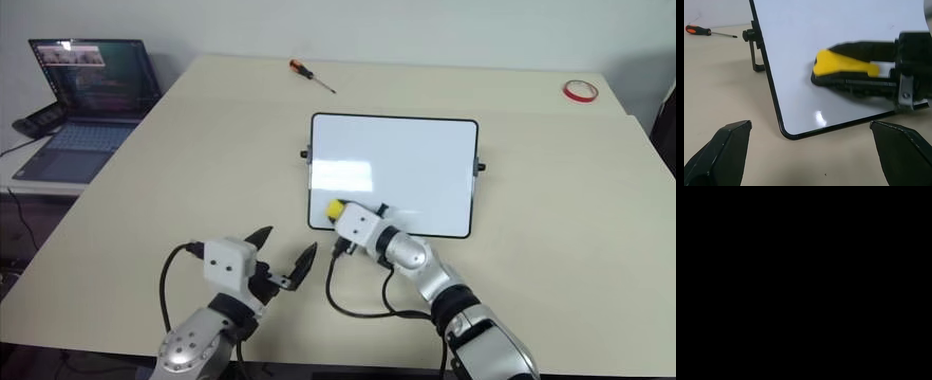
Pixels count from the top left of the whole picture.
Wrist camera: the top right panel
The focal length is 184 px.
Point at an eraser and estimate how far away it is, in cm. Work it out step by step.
Location: (838, 64)
Edges: (815, 62), (874, 63)
Apparent span = sqrt((874 - 815)**2 + (63 - 62)**2) = 59 px
True span ~ 6.1 cm
Depth = focal length * true span / apparent span = 184 * 6.1 / 59 = 19.0 cm
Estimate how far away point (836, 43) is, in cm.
21.2
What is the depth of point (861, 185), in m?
0.135
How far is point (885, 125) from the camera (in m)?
0.091
